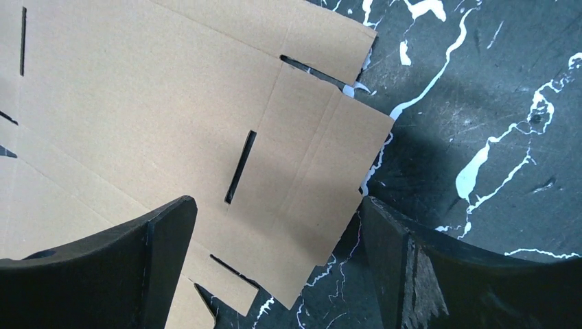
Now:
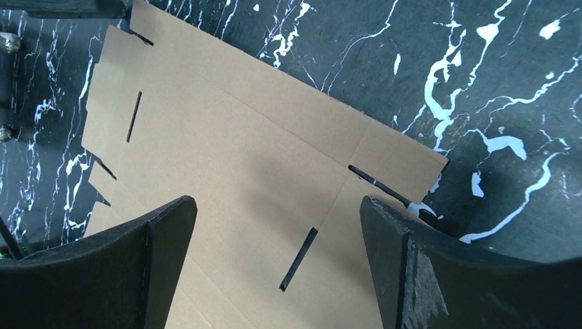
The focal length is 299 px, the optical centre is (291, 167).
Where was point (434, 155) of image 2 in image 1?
[364, 29]
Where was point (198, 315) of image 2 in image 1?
hidden
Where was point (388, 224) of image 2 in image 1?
on the gripper
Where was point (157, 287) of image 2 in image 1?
on the gripper
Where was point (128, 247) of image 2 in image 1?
on the gripper
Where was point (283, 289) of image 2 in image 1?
[228, 202]
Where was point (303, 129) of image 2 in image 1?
[228, 24]
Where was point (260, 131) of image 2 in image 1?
[180, 34]
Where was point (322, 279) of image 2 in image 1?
[266, 182]
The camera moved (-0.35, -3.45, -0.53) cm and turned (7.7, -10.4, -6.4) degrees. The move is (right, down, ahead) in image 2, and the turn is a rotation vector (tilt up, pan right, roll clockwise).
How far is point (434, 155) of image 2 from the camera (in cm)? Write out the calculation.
Match in image 1: (364, 29)
Lens distortion: small
Corrected for the turn = (364, 29) rotated by (-7.7, 10.4, 6.4) degrees = (433, 80)
Parallax in y = 80 - 155 = -75 px
Pixels from centre = 80 - 167 = -87 px
Depth = (focal length * move down - pixels from centre * move ahead) / parallax = (299 * (-3.45) - (-87) * (-0.53)) / (-75) = (-1031.55 - 46.11) / (-75) = -1077.66 / (-75) = 14.4 cm
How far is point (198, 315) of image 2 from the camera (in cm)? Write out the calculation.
Match in image 1: hidden, so can't triangulate
Estimated depth ~ 23.1 cm
